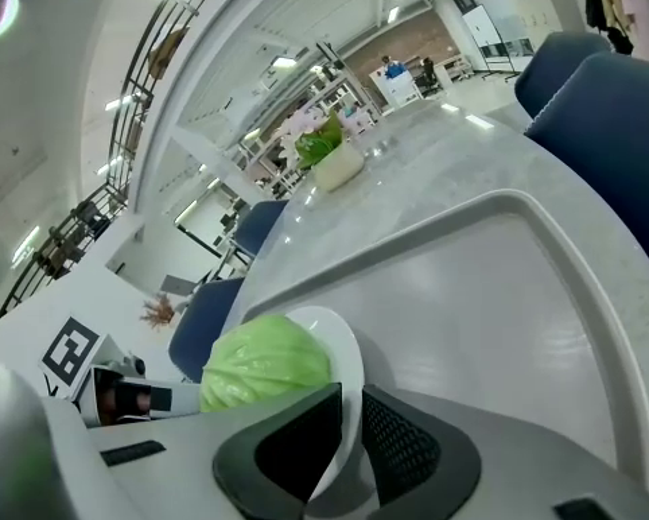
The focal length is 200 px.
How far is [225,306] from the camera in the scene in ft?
2.028

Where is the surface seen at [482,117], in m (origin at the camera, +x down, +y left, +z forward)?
(-0.268, -0.270, 0.271)

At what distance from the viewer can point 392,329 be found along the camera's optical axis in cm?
13.9

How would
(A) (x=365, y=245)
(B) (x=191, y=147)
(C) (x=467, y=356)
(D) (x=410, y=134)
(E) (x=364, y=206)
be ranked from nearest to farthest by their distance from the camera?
(C) (x=467, y=356) < (A) (x=365, y=245) < (E) (x=364, y=206) < (D) (x=410, y=134) < (B) (x=191, y=147)

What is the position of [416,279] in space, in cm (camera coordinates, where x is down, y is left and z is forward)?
(1.4, -7.3, 15.1)

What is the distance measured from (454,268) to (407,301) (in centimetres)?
4.3

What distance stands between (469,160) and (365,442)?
322 millimetres

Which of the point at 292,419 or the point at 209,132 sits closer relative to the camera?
the point at 292,419

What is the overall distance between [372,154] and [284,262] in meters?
0.365

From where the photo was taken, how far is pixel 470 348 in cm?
8.9

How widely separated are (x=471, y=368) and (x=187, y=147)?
11.804 ft

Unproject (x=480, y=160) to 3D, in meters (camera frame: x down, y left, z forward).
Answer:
(-0.134, -0.192, 0.208)

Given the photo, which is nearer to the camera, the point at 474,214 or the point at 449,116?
the point at 474,214

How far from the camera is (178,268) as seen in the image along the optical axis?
4.376 m

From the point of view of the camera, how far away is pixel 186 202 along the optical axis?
4595 millimetres

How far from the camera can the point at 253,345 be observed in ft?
0.416

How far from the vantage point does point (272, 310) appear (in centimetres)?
29.9

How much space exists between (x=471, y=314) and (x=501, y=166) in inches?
7.75

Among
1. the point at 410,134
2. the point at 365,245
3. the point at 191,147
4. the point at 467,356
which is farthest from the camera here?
the point at 191,147

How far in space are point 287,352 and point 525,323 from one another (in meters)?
0.141

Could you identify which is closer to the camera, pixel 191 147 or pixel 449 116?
pixel 449 116

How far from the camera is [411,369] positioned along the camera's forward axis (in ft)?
0.354

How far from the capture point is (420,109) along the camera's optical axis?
53.4 centimetres
